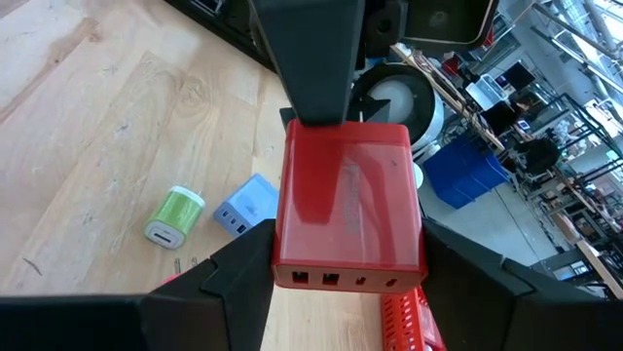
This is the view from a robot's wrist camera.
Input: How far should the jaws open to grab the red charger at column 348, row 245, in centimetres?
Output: 4.2cm.
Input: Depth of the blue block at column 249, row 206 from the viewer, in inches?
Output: 10.5in.
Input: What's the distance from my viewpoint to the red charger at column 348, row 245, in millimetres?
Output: 88mm.
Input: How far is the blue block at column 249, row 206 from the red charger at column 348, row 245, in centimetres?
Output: 19.0cm.
